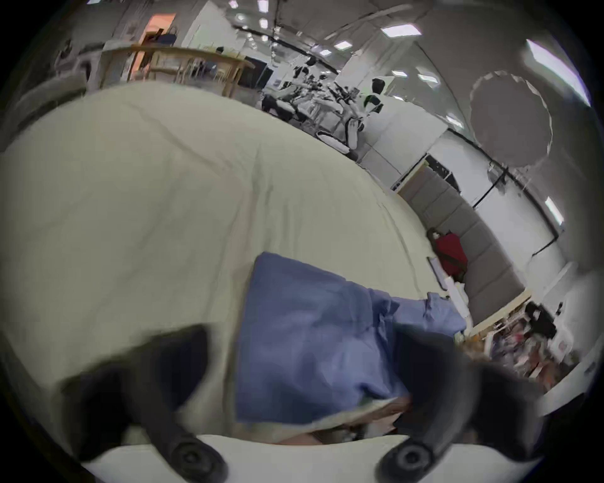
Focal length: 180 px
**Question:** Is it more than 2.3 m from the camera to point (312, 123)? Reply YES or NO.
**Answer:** YES

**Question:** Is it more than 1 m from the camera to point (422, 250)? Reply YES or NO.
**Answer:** NO

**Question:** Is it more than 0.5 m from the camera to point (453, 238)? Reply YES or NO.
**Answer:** YES

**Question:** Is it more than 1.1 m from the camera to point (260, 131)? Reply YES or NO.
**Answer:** NO

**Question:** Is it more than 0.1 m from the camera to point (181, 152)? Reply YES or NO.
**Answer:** YES

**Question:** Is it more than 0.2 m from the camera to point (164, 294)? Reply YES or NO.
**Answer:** NO

